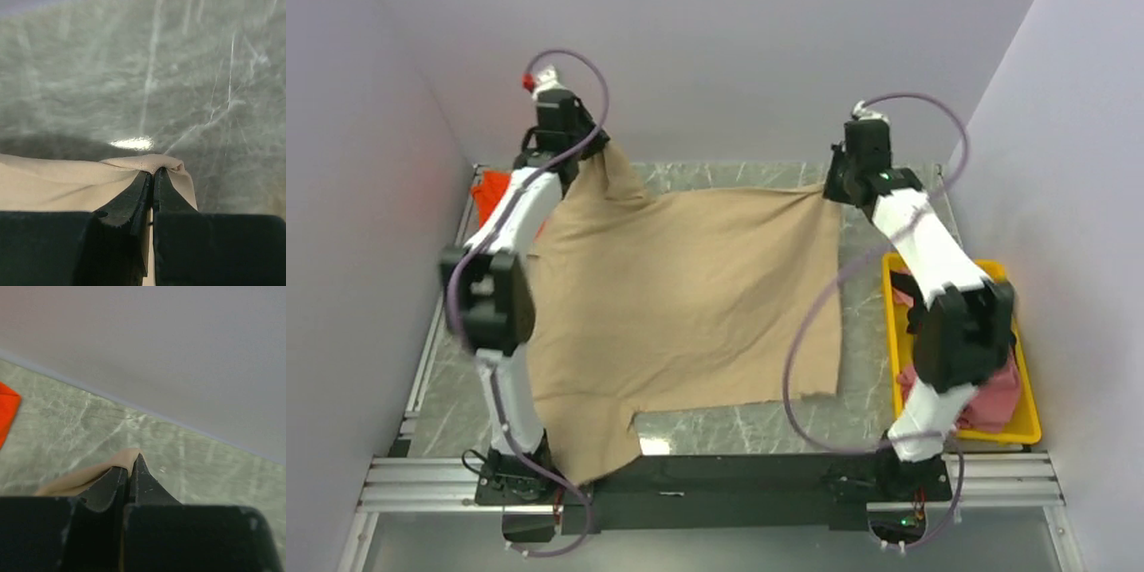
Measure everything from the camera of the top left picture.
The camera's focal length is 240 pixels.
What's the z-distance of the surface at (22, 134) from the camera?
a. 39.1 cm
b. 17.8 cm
a
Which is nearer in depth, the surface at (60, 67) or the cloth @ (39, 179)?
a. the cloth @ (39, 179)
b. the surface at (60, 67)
a
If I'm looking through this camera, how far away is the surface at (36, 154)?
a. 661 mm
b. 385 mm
b
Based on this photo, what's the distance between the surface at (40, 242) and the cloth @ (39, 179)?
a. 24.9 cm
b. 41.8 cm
a
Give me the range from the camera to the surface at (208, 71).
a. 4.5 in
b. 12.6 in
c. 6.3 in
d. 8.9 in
b
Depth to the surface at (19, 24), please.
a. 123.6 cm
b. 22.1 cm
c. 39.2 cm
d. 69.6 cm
c
